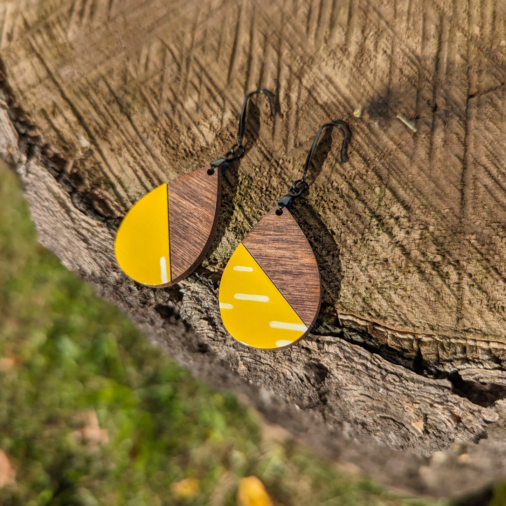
1. How far into the scene is the pair of earrings, counting from the camera?
(1) 4.8 centimeters (2) 9.0 centimeters (3) 16.7 centimeters
(3)
2. How far into the scene is the teardrop earring near (x=276, y=275), counting from the camera?
(1) 25.7 centimeters (2) 16.8 centimeters
(2)
3. How far into the scene is the black ear wire hook near (x=302, y=181), counting from the camera?
(1) 24.1 centimeters (2) 16.2 centimeters
(2)
4. Can u tell how long the teardrop earring near (x=276, y=275) is
(1) 4.1 centimeters (2) 5.9 centimeters
(2)
5. the teardrop earring near (x=276, y=275) how wide
2.4 centimeters
6. How wide does the hand have to open to take the pair of earrings?
(1) 2.8 centimeters (2) 5.2 centimeters (3) 1.5 centimeters
(2)
